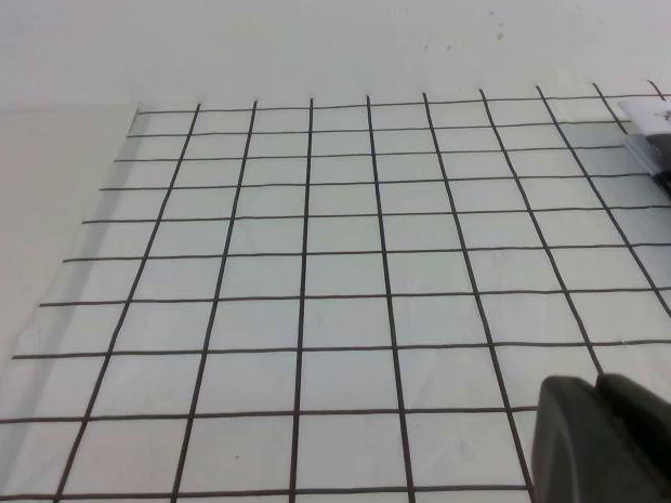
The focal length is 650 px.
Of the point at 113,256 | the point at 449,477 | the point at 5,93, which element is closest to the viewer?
the point at 449,477

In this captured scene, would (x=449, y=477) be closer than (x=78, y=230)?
Yes

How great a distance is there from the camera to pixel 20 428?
313mm

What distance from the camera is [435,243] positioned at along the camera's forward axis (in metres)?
0.415

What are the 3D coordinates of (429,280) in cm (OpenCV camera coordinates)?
(5.5, 1.7, 38.7)

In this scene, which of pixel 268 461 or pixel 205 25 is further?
pixel 205 25

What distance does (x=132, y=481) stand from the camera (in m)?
0.288

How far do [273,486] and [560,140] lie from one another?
360 mm

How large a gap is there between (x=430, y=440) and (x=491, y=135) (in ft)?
0.980

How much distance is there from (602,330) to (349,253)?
0.151 metres

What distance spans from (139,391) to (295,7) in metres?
0.341

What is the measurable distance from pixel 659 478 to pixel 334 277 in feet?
1.041

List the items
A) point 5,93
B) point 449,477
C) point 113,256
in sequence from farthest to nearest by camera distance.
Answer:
point 5,93, point 113,256, point 449,477

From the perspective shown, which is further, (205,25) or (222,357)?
(205,25)

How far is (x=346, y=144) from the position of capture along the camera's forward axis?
0.521 meters

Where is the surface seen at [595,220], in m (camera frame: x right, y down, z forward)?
(0.169, -0.020, 0.429)

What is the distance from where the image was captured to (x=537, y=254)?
40.3 centimetres

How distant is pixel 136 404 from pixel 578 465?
0.907ft

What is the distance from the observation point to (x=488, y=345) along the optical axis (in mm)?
344

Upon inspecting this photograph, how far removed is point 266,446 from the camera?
30.0cm

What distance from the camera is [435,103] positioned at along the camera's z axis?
0.571m

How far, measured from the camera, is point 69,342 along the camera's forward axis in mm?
357

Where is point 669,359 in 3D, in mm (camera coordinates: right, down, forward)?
(168, 55, 332)
